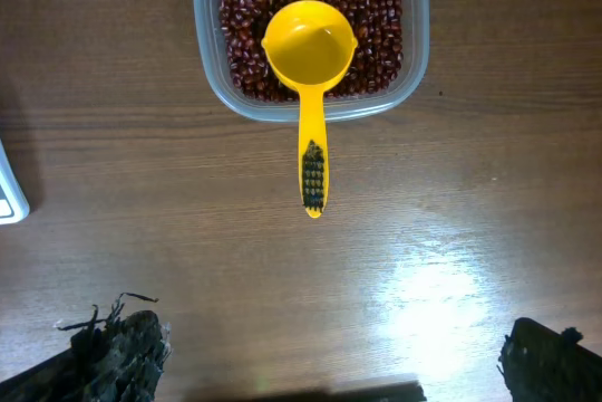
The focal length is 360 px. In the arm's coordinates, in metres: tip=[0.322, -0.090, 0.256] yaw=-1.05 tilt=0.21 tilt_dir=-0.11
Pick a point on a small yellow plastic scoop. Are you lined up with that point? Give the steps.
Small yellow plastic scoop: at (310, 42)
Going straight down, the gripper lands at: (310, 188)
Error right in the picture ≈ 0.004 m
Error up in the picture ≈ 0.103 m
Picture right, in the arm's axes = (cos(yaw), sin(yaw)) = (cos(-1.05), sin(-1.05)) = (0.498, -0.867)
Picture up, in the arm's axes = (-sin(yaw), cos(yaw)) = (0.867, 0.498)
Move = error right * picture right + error up * picture up = 0.004 * (0.498, -0.867) + 0.103 * (0.867, 0.498) = (0.091, 0.048) m
Target = tip + move = (0.322, -0.090) + (0.091, 0.048) = (0.413, -0.042) m
Length of the move = sqrt(0.091^2 + 0.048^2) = 0.103 m
Lined up (within 0.02 m)? 0.103 >= 0.02, so no
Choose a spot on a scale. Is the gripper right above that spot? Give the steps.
Scale: at (5, 201)
Going straight down, the gripper lands at: (310, 188)
Error right in the picture ≈ -0.264 m
Error up in the picture ≈ -0.024 m
Picture right, in the arm's axes = (cos(yaw), sin(yaw)) = (cos(-1.05), sin(-1.05)) = (0.498, -0.867)
Picture up, in the arm's axes = (-sin(yaw), cos(yaw)) = (0.867, 0.498)
Move = error right * picture right + error up * picture up = -0.264 * (0.498, -0.867) + (-0.024) * (0.867, 0.498) = (-0.152, 0.217) m
Target = tip + move = (0.322, -0.090) + (-0.152, 0.217) = (0.170, 0.127) m
Length of the move = sqrt((-0.152)^2 + 0.217^2) = 0.265 m
Lined up (within 0.02 m)? 0.265 >= 0.02, so no
